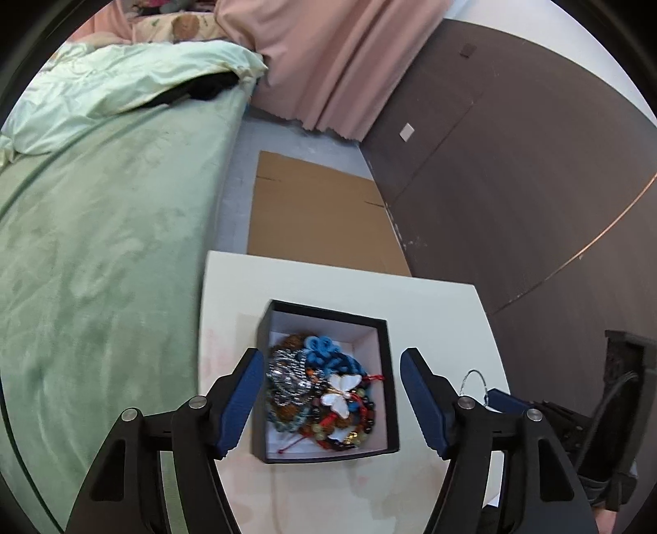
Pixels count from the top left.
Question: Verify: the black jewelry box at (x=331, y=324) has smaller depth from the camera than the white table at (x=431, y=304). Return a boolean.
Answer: true

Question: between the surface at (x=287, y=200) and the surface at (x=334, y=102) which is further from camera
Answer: surface at (x=334, y=102)

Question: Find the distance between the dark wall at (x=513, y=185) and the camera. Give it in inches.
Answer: 25

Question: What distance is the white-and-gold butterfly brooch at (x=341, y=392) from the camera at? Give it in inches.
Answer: 8

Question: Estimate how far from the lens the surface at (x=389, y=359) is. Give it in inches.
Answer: 8

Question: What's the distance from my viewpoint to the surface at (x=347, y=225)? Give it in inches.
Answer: 42

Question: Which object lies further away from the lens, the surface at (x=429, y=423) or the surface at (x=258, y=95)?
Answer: surface at (x=258, y=95)

